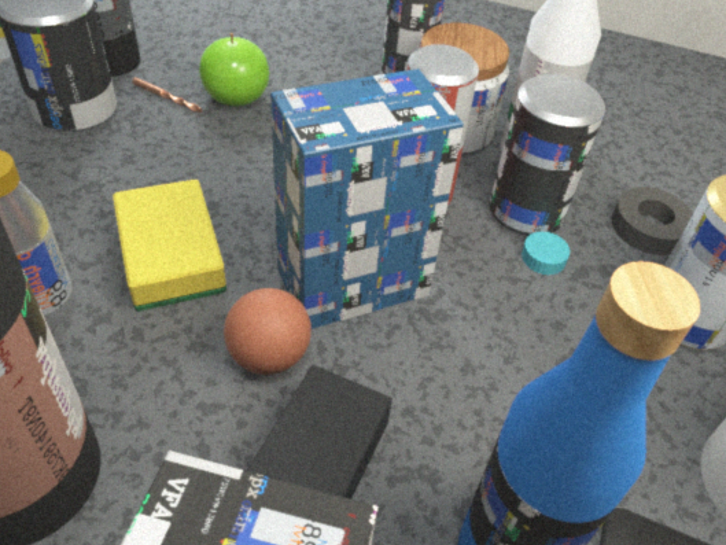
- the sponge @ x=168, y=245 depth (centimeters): 51
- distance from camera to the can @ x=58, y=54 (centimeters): 57
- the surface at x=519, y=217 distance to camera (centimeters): 56
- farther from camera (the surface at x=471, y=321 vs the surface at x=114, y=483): surface at x=471, y=321
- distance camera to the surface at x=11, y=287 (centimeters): 29
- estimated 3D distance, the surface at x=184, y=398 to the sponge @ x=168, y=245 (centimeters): 12
